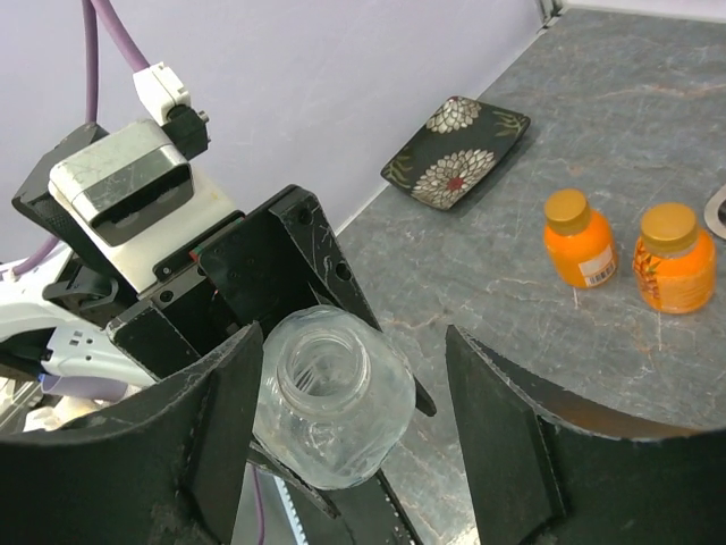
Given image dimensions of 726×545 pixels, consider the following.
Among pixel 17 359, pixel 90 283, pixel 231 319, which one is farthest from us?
pixel 17 359

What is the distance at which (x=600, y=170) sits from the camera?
55.9 centimetres

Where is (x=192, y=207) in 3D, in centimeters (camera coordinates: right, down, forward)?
(-7.8, -3.0, 20.4)

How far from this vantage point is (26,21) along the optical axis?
0.513 m

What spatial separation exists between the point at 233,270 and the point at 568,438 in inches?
6.69

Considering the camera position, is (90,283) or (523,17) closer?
(90,283)

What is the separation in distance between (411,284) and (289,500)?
32.6 cm

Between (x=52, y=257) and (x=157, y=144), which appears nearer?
(x=157, y=144)

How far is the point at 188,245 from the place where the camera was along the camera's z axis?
0.659ft

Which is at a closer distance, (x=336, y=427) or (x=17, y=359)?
(x=336, y=427)

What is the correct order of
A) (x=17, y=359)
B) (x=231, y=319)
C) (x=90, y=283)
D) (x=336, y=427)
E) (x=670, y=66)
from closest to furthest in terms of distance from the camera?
(x=336, y=427) < (x=231, y=319) < (x=90, y=283) < (x=17, y=359) < (x=670, y=66)

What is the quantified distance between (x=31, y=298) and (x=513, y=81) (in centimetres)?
73.1

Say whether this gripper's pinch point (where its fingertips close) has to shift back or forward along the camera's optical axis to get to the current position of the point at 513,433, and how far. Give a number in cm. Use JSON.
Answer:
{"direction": "back", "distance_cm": 6.4}

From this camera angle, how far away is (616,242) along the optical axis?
1.643 feet

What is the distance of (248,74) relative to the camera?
0.650 m

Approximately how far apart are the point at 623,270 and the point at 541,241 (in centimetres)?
10.3

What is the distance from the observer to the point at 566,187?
574 millimetres

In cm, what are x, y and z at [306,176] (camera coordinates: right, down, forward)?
(-9.5, -16.9, 77.8)

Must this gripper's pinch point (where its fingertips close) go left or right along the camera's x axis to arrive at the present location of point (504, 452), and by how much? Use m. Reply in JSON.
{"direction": "right", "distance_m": 0.031}

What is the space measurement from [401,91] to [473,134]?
0.528 feet

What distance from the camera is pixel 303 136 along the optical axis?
0.738 m

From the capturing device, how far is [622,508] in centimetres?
5.6

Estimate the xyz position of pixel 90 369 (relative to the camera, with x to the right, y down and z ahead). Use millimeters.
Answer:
(-295, 105, 478)

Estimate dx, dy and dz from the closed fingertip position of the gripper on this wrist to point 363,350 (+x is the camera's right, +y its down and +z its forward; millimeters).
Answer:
(3, 8, 16)

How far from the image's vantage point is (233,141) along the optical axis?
69.0 cm

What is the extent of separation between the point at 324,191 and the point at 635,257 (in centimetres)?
53.3

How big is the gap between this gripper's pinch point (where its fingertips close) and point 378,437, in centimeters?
4.6
